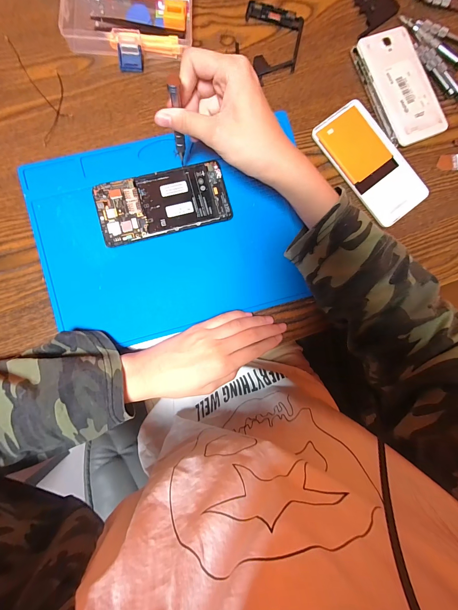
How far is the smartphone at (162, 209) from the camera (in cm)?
31.0
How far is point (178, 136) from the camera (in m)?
0.249
